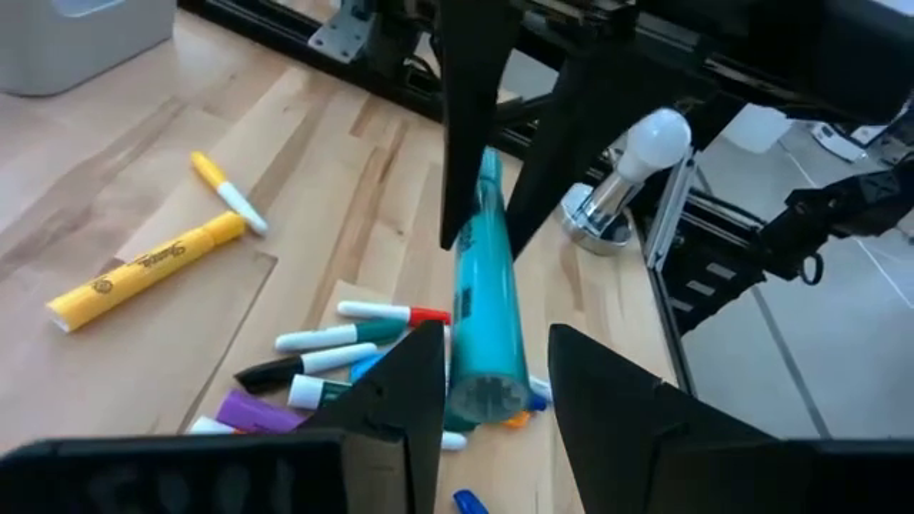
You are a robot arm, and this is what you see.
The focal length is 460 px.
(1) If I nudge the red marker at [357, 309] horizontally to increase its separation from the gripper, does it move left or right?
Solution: left
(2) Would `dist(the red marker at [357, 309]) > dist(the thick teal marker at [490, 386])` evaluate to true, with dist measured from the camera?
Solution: yes
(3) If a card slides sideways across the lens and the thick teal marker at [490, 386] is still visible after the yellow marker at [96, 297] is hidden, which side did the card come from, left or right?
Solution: left
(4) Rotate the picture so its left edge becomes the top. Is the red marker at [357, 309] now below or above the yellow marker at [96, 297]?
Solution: below
